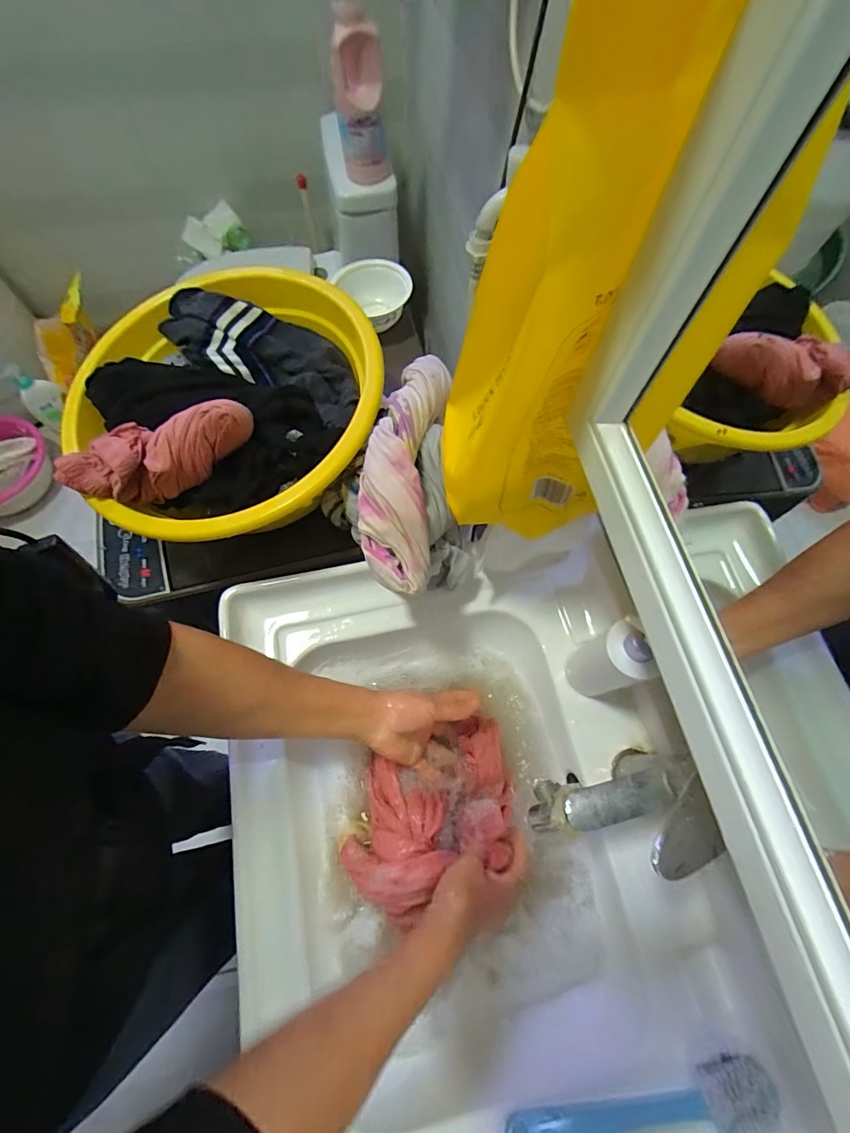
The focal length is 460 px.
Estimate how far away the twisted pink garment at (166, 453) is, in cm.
47.0
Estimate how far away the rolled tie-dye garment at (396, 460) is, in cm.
47.6
